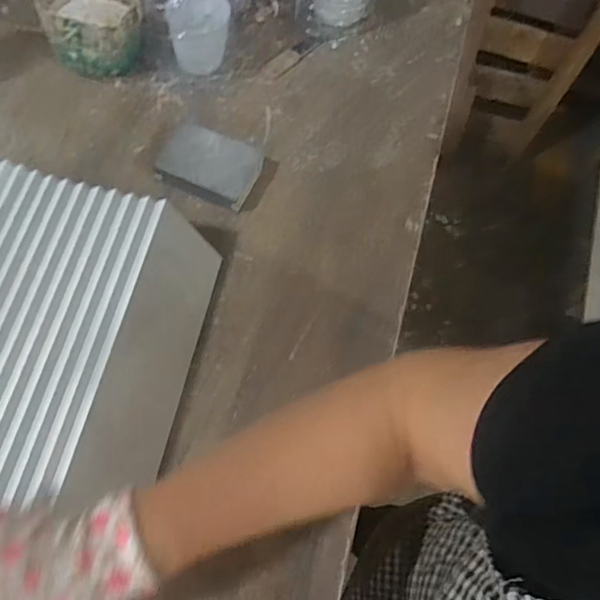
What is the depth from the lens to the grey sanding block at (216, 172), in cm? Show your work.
Edge pixels: (164, 143), (256, 182)
True size parallel to the image plane ≈ 10.6 cm
Size in the image = sqrt((256 - 164)^2 + (182 - 143)^2) = 100 px
Focal length ≈ 490 px
Depth = focal length * true size / size in the image = 490 * 10.6 / 100 = 51.9 cm
